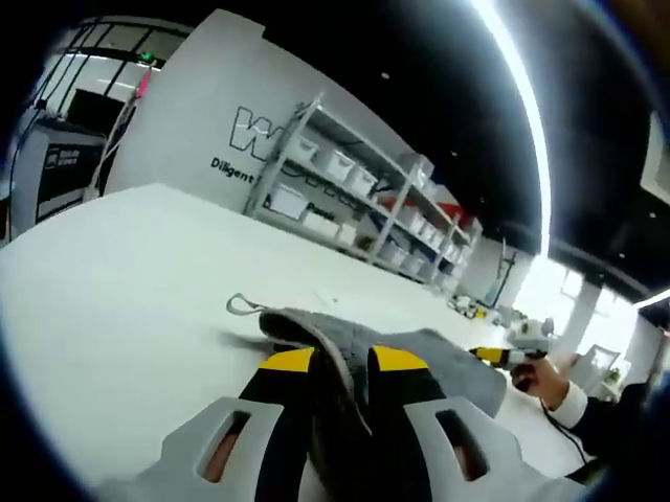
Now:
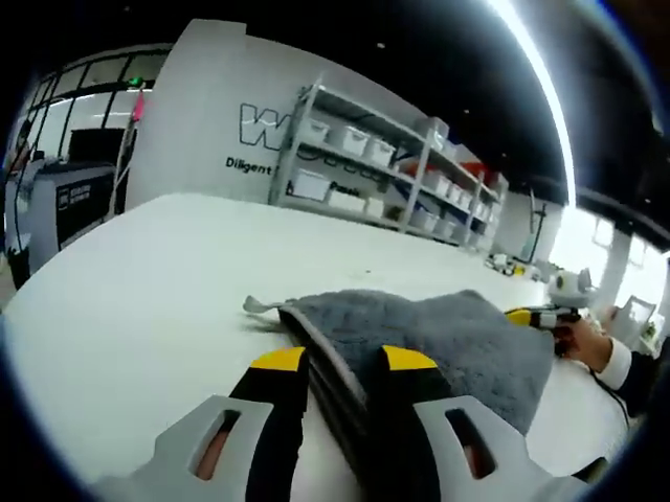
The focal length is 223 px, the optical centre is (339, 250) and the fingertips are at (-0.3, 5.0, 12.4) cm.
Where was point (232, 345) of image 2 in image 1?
[212, 355]
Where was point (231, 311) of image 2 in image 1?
[210, 320]
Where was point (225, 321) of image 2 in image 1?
[204, 330]
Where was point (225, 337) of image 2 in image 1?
[205, 346]
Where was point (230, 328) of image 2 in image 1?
[209, 336]
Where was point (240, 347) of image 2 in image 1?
[218, 358]
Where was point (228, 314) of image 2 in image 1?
[207, 323]
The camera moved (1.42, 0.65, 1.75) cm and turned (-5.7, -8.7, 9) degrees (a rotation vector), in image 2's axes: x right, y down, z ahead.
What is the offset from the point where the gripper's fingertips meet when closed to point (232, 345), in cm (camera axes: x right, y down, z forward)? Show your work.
Same point in image 1: (212, 355)
Lens distortion: too large to triangulate
Depth by eye ≈ 14.3 cm
Right of the camera ≈ -8.0 cm
Down from the camera ≈ 7.1 cm
From the fingertips = (right, down, depth) - fingertips = (-8.0, 7.1, 14.3) - (-0.3, 5.0, 12.4) = (-7.7, 2.1, 1.9) cm
Would the fingertips close on that exact spot? no
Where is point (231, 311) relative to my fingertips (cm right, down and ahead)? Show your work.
Same point in image 1: (210, 320)
Lens distortion: too large to triangulate
Depth by eye ≈ 18.2 cm
Right of the camera ≈ -9.8 cm
Down from the camera ≈ 5.5 cm
From the fingertips = (right, down, depth) - fingertips = (-9.8, 5.5, 18.2) - (-0.3, 5.0, 12.4) = (-9.5, 0.5, 5.8) cm
Would the fingertips close on that exact spot? no
